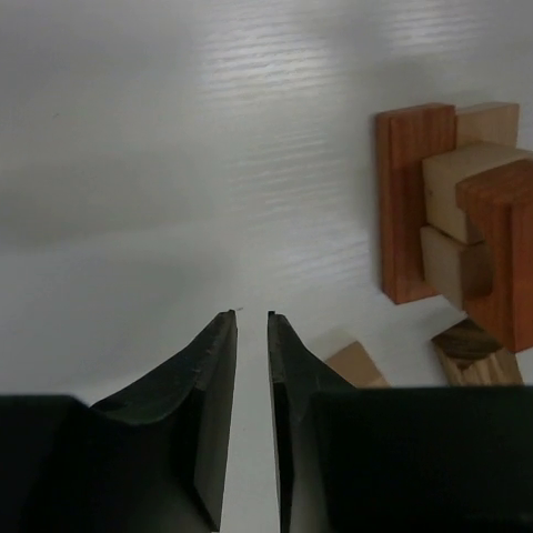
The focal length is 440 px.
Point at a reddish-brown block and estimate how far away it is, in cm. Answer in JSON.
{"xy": [414, 133], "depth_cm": 17.7}
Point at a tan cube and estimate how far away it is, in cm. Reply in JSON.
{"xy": [459, 269], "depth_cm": 17.4}
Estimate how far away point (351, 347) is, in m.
0.231
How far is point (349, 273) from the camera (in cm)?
21.4
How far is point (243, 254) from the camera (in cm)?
19.8
